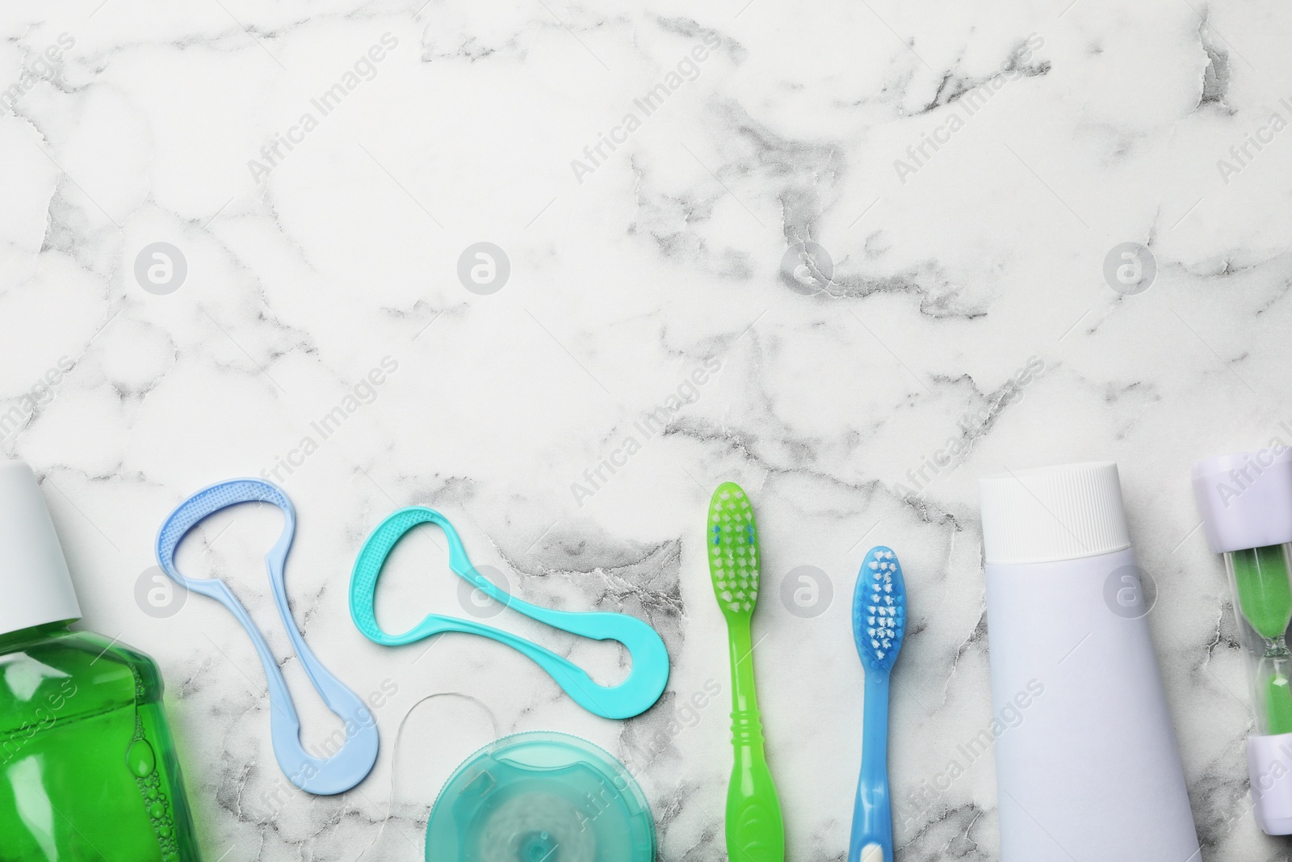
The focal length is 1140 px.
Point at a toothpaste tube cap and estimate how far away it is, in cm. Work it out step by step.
Position in the image: (1053, 513)
Edge pixels: (982, 521), (1122, 506)
Size in pixels = √((1122 − 982)² + (521 − 506)²) = 141 px
Actual size ≈ 3.0 cm
Depth = focal length × actual size / size in pixels = 1140 × 3.0 / 141 = 24.3 cm
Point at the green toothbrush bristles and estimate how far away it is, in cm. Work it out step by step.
Position in the image: (733, 551)
Edge pixels: (727, 482), (738, 616)
Size in pixels = √((738 − 727)² + (616 − 482)²) = 134 px
Actual size ≈ 3.1 cm
Depth = focal length × actual size / size in pixels = 1140 × 3.1 / 134 = 26.4 cm
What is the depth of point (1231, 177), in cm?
26.8
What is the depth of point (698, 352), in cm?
27.1
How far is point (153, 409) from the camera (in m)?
0.28
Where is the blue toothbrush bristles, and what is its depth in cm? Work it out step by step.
Position in the image: (880, 607)
Edge pixels: (878, 667), (882, 547)
Size in pixels = √((882 − 878)² + (667 − 547)²) = 120 px
Actual size ≈ 2.7 cm
Depth = focal length × actual size / size in pixels = 1140 × 2.7 / 120 = 25.6 cm
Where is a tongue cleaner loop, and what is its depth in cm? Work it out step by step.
Position in the image: (544, 658)
Edge pixels: (358, 557), (663, 687)
Size in pixels = √((663 − 358)² + (687 − 557)²) = 332 px
Actual size ≈ 7.8 cm
Depth = focal length × actual size / size in pixels = 1140 × 7.8 / 332 = 26.8 cm
